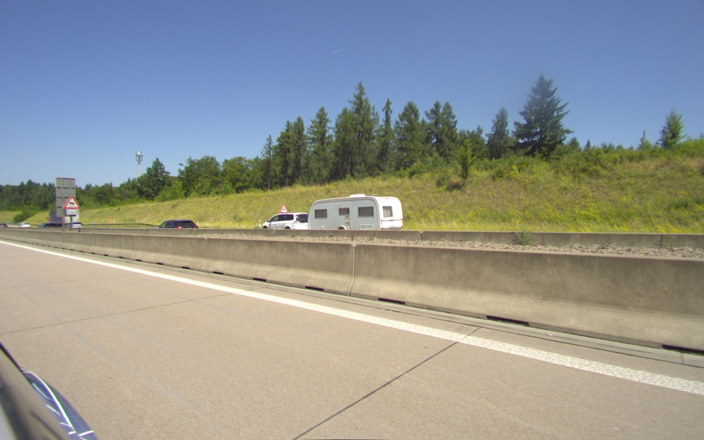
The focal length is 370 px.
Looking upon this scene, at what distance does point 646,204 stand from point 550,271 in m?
24.6

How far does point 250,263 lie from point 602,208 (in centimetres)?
2440

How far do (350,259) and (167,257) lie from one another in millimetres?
8467

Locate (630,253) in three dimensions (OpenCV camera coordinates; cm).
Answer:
(409, 49, 526)

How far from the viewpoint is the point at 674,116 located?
27924 millimetres

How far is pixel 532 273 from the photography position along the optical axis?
16.9 feet

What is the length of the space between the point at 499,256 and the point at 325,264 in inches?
142

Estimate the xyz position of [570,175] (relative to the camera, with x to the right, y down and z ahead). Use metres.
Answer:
(17.85, -3.34, 29.17)

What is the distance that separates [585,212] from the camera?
24621mm

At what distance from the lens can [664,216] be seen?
21862mm

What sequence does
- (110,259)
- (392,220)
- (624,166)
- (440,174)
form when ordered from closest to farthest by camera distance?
(110,259), (392,220), (624,166), (440,174)

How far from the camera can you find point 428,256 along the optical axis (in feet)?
20.5

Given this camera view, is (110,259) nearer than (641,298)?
No

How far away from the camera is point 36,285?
913 cm

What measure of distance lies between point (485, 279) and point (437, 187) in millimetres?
31700

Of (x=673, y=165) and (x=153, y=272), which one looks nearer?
(x=153, y=272)

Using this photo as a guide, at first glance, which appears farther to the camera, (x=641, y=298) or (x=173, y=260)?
(x=173, y=260)

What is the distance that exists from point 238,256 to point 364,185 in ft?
113

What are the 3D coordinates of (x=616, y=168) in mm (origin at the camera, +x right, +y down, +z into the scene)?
(20206, -3665, 27329)

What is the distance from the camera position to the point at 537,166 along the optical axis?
32.6 m

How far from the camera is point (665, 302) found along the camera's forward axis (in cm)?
420

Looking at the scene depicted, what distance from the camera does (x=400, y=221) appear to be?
20.6 m

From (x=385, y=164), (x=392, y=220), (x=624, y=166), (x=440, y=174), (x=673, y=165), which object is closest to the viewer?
(x=392, y=220)
